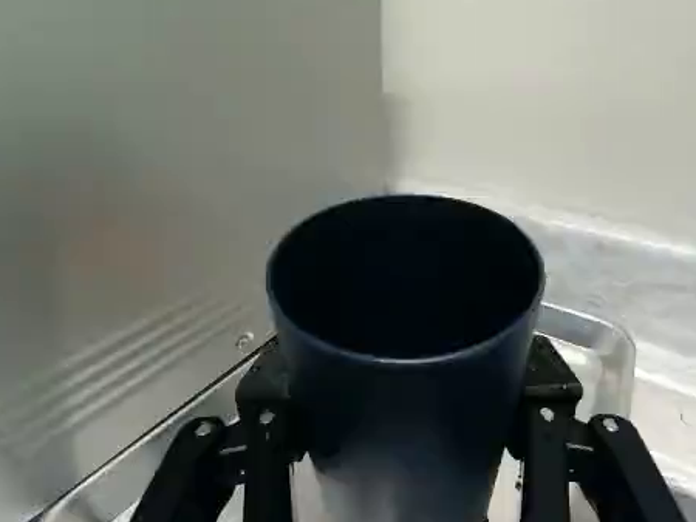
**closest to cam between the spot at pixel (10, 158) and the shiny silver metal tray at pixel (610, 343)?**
spot at pixel (10, 158)

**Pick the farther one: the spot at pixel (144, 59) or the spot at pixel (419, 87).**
spot at pixel (419, 87)

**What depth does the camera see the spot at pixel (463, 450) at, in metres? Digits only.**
0.099

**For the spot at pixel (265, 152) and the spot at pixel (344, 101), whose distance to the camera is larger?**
spot at pixel (344, 101)

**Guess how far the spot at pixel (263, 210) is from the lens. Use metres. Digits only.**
0.247

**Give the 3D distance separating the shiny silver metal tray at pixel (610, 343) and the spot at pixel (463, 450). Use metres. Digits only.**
0.240

